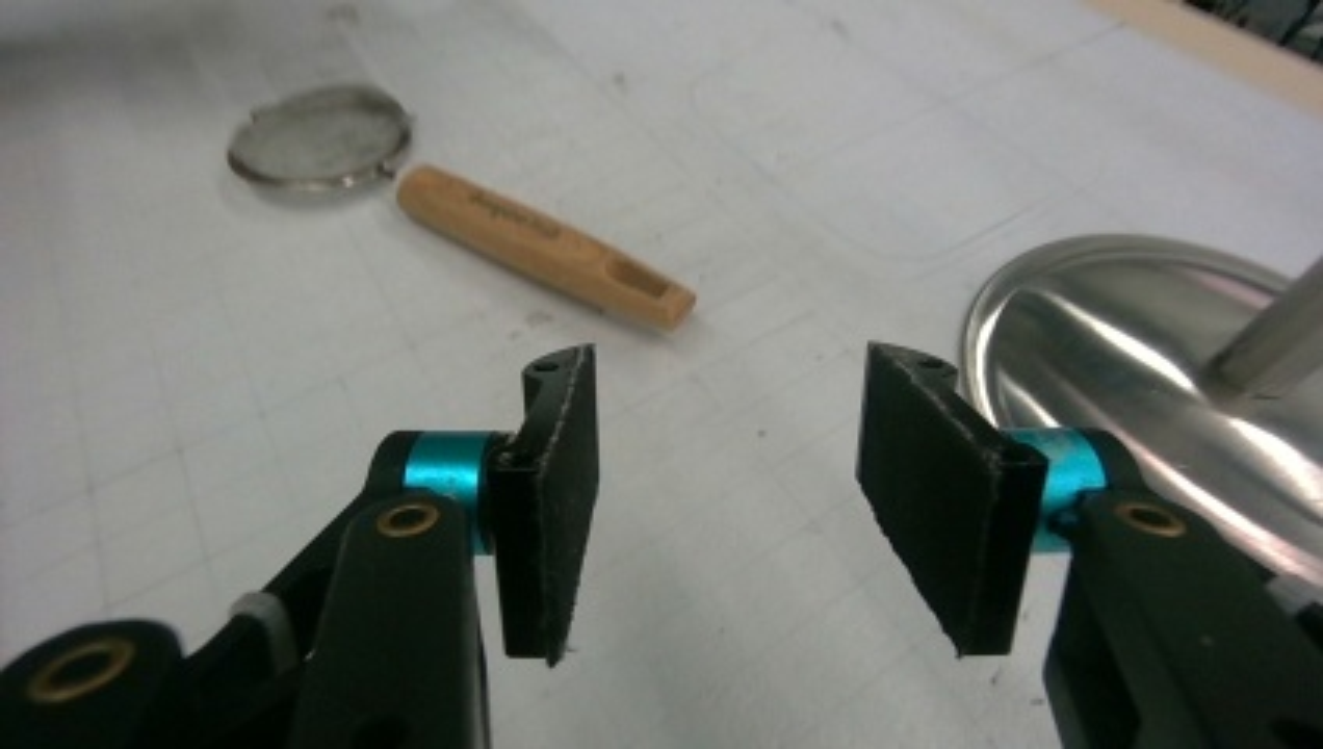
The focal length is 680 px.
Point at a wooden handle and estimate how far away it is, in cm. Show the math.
Location: (513, 232)
Endpoints: (533, 274), (556, 223)
Span in the image = √((556 − 533)² + (274 − 223)²) = 56 px
Physical span ≈ 1.9 cm
Distance from the camera = focal length × physical span ÷ span in the image = 680 × 1.9 ÷ 56 = 23.1 cm
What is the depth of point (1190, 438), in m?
0.189
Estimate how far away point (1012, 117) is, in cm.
29.5
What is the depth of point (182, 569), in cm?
17.8
